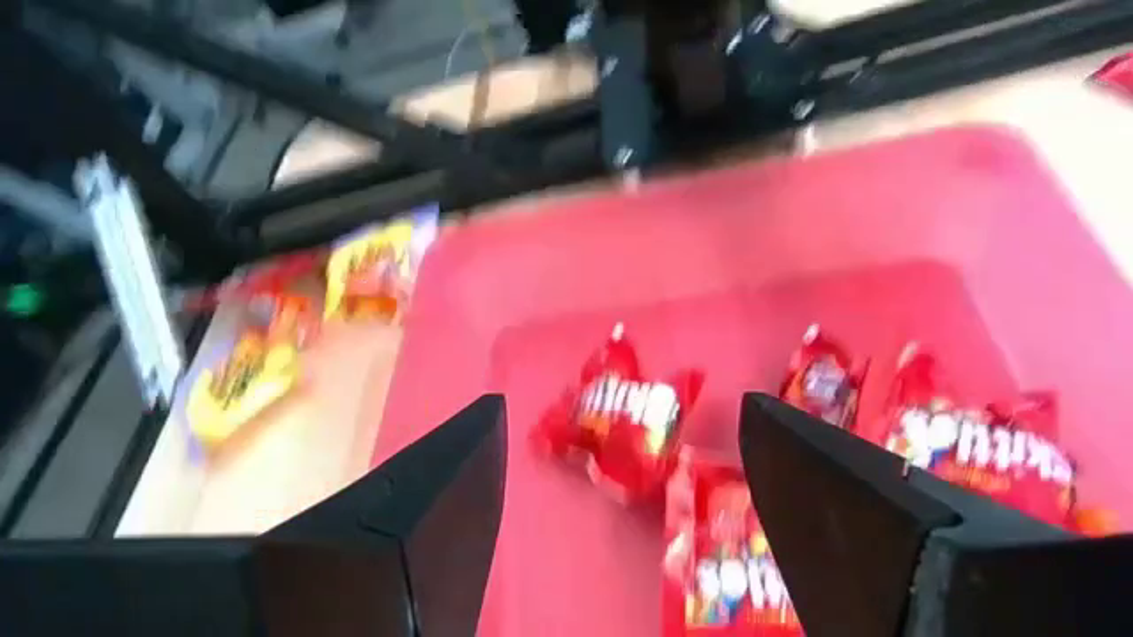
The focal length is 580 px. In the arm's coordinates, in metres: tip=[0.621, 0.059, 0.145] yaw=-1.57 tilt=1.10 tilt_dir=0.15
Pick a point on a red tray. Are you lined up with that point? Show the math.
Red tray: pixel (710, 230)
Going straight down, the gripper lands at: (706, 594)
Offset right in the image ≈ 0.026 m
Offset up in the image ≈ 0.153 m
Image right, in the arm's axes = (cos(yaw), sin(yaw)) = (cos(-1.57), sin(-1.57)) = (0.001, -1.000)
Image up, in the arm's axes = (-sin(yaw), cos(yaw)) = (1.000, 0.001)
Move = offset right * image right + offset up * image up = 0.026 * (0.001, -1.000) + 0.153 * (1.000, 0.001) = (0.153, -0.026) m
Target = tip + move = (0.621, 0.059) + (0.153, -0.026) = (0.774, 0.033) m
Length of the move = sqrt(0.153^2 + (-0.026)^2) = 0.155 m
Lined up (within 0.02 m)? 0.155 >= 0.02, so no
